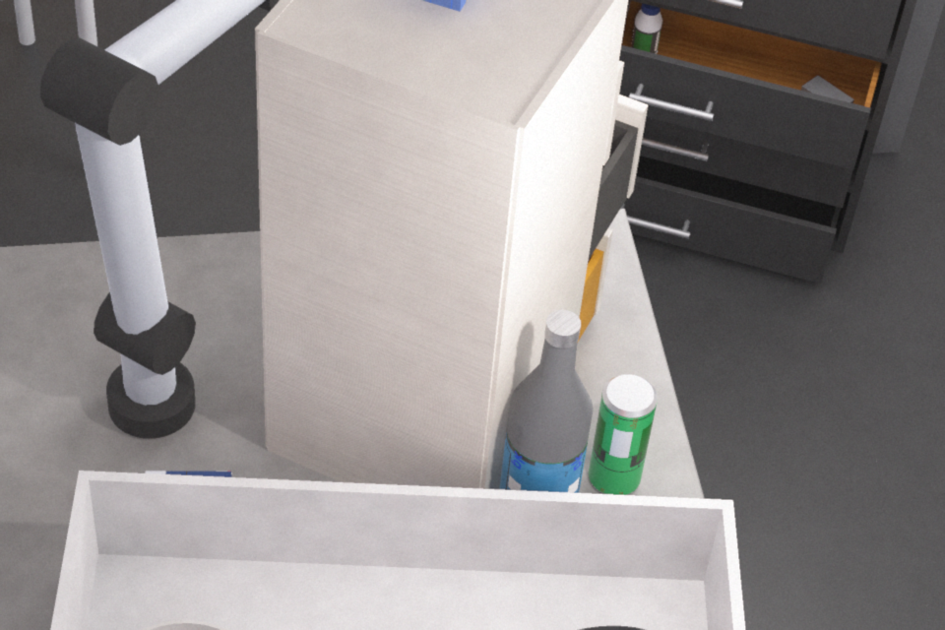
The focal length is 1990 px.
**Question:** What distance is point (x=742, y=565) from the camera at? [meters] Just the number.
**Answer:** 2.92

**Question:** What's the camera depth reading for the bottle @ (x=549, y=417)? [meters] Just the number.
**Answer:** 1.78

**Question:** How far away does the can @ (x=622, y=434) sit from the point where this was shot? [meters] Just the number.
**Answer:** 1.90

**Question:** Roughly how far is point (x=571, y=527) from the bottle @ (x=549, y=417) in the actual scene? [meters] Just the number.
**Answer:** 0.13

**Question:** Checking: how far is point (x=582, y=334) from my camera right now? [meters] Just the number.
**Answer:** 2.11

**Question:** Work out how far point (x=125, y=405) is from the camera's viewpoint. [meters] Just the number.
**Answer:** 1.97

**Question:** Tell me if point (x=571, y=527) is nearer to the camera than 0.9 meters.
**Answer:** No

